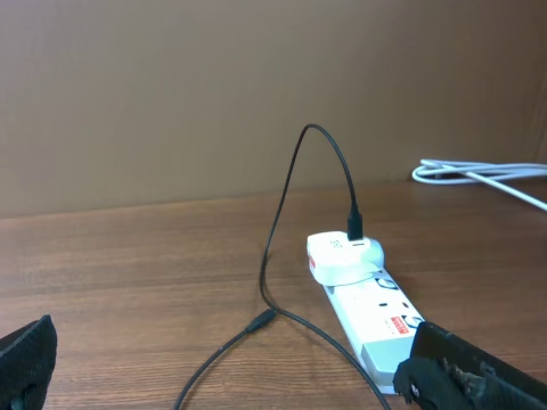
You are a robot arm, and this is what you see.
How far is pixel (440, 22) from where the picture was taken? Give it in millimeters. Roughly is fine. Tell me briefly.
563 millimetres from the camera.
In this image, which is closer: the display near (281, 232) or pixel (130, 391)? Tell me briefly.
I don't see a display.
